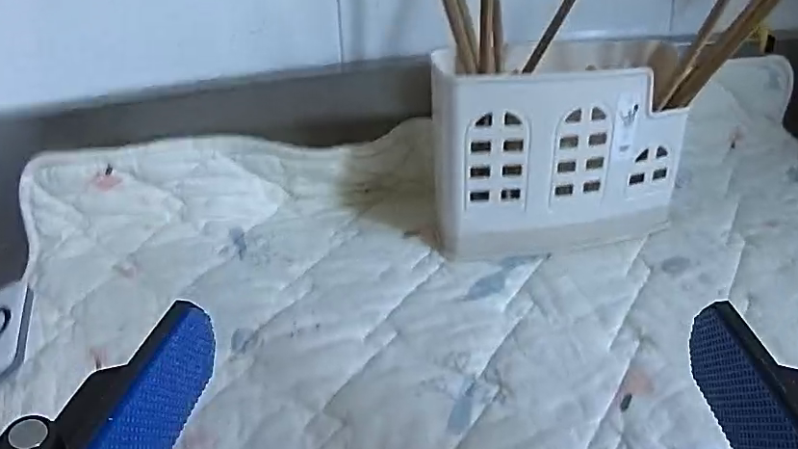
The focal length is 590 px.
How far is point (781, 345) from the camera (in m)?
0.333
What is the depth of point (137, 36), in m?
0.440
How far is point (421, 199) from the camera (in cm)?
50.6
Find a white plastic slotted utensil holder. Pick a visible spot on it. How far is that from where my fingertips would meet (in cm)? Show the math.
Where the fingertips would meet: pixel (451, 293), depth ≈ 13.1 cm
White plastic slotted utensil holder: pixel (555, 157), depth ≈ 41.2 cm
Forward = object depth − fingertip depth = 41.2 − 13.1 = 28.1 cm
Right of the fingertips ≈ 7.3 cm
Down from the fingertips ≈ -2.2 cm
Distance = √(forward² + right² + down²) = √(28.1² + 7.3² + (-2.2)²) = 29.1 cm
